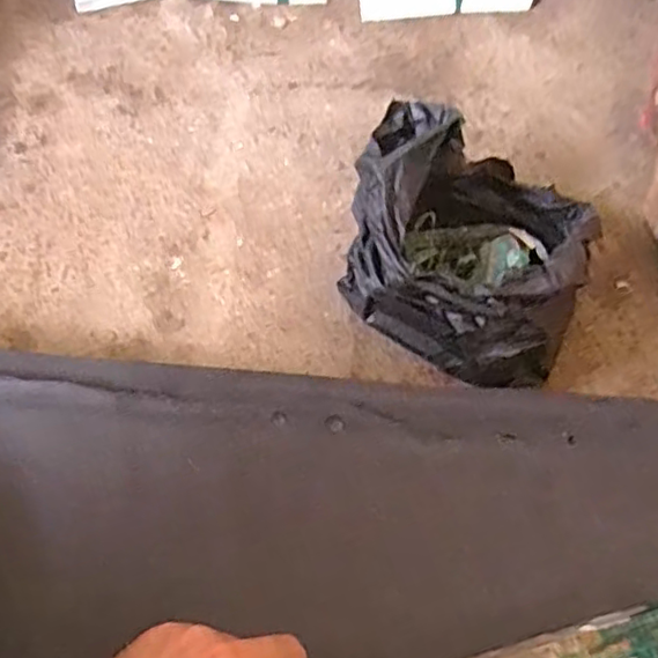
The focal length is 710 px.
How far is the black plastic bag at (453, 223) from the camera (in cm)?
49.8
